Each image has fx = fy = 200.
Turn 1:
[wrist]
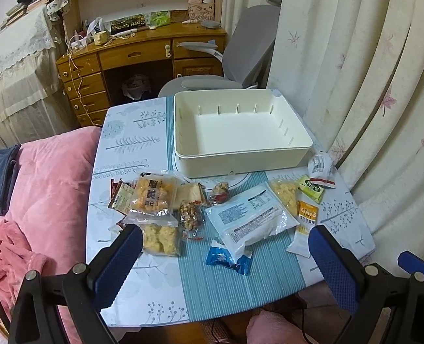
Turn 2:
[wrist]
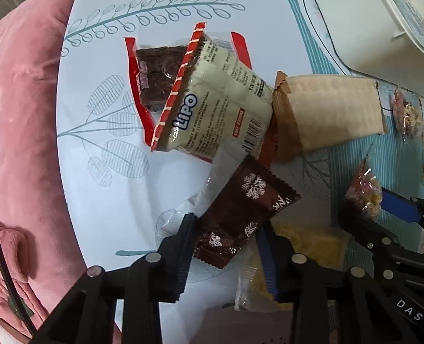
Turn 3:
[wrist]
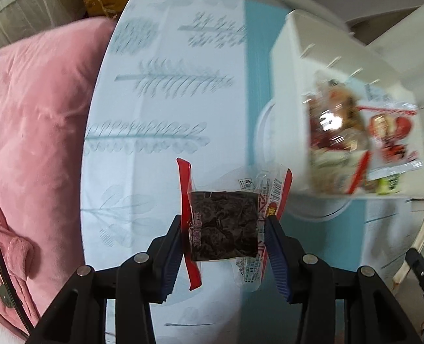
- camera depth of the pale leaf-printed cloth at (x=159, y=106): 9.3 inches
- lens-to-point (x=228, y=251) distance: 4.0 inches
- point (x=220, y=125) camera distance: 9.7 inches
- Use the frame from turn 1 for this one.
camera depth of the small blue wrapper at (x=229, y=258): 14.4 inches
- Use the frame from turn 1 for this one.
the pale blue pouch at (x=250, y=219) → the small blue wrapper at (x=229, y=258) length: 3.4 inches
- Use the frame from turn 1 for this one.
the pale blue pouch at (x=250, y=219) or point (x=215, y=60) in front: the pale blue pouch at (x=250, y=219)
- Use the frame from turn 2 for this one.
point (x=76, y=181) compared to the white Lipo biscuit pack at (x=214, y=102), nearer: the white Lipo biscuit pack at (x=214, y=102)
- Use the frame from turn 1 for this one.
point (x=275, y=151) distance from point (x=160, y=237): 12.0 inches
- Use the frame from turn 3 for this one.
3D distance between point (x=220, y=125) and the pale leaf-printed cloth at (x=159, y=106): 3.2 inches
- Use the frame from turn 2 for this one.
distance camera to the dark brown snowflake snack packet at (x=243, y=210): 4.0 inches
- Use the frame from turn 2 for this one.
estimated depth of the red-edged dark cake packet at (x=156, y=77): 4.0 inches
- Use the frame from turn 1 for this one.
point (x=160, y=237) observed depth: 14.9 inches
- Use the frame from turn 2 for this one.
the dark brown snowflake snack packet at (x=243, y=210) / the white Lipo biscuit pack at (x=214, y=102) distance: 2.2 inches
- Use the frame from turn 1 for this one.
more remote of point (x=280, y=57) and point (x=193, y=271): point (x=280, y=57)
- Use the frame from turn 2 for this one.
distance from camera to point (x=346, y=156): 5.7 inches
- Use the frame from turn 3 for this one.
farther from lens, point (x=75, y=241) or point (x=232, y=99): point (x=75, y=241)
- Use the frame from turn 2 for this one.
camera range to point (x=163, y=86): 4.0 inches
